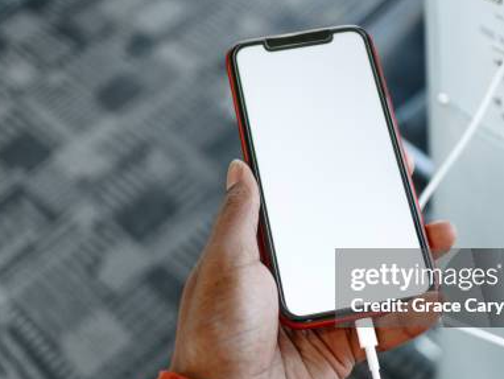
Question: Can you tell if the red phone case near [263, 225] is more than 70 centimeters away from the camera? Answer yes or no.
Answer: No

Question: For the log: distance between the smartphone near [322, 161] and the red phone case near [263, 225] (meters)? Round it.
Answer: 0.04 meters

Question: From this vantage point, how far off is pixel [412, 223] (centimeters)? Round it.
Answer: 58 centimeters

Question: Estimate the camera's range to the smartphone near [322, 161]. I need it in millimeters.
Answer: 586 millimeters

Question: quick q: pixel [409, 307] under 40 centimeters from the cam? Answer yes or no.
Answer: No

